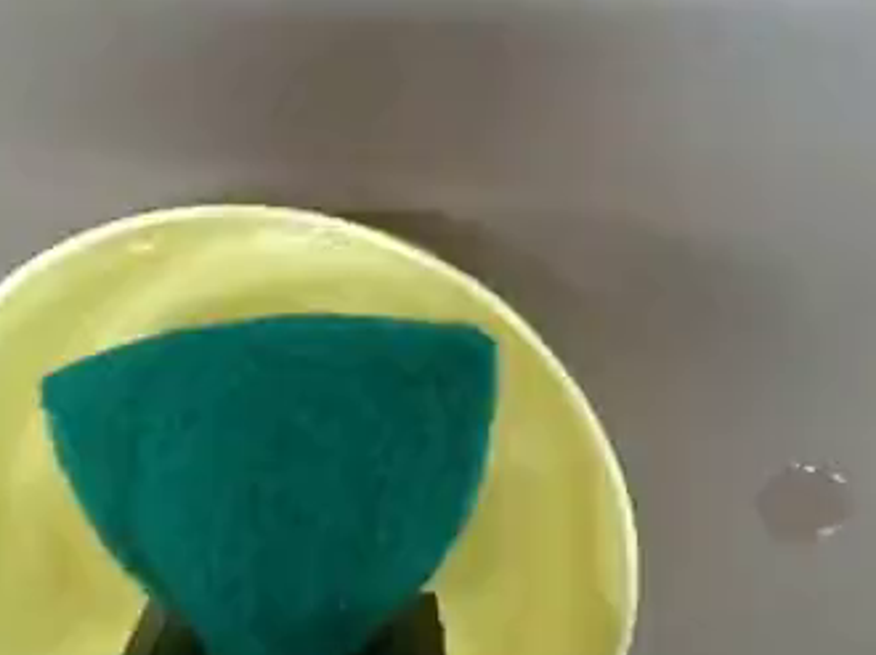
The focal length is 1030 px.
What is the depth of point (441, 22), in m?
0.178
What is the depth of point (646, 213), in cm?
18.4
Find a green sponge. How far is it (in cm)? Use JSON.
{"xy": [277, 470], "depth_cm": 12.7}
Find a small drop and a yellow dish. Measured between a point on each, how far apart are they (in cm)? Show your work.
Small drop: pixel (803, 499), depth ≈ 19.7 cm
Yellow dish: pixel (27, 605), depth ≈ 18.7 cm
Offset in the image plane ≈ 14.7 cm
Depth offset = 19.7 - 18.7 = 1.0 cm
Distance = √(offset in the image plane² + depth offset²) = √(14.7² + 1.0²) = 14.7 cm
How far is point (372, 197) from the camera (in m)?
0.190
